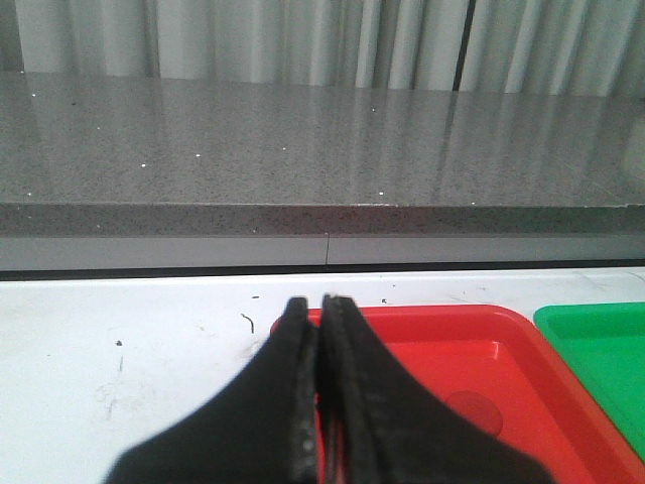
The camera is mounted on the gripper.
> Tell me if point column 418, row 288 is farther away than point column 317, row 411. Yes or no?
yes
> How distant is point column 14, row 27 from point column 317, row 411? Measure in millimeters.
About 1254 millimeters, straight-line.
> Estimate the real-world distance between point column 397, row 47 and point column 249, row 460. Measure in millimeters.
It comes to 1219 millimeters.
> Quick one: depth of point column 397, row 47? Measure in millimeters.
1183 millimeters.
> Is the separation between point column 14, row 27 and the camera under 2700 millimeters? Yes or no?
yes
